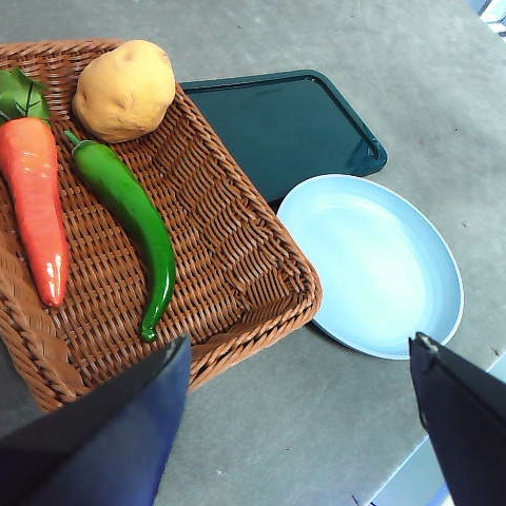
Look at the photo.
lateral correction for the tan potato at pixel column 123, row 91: left
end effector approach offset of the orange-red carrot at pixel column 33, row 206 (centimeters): 19.9
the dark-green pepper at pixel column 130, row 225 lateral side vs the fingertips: left
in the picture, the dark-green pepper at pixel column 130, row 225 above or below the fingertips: above
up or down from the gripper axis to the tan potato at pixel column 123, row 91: up
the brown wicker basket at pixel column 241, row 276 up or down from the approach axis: down
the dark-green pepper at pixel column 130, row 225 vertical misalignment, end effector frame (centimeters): down by 3.2
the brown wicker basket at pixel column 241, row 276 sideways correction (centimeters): left by 4.8
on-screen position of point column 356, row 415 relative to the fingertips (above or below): below
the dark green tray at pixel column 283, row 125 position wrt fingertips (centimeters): left by 2.1, up by 1.9, forward by 43.1
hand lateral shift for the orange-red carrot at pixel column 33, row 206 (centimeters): left by 18.0
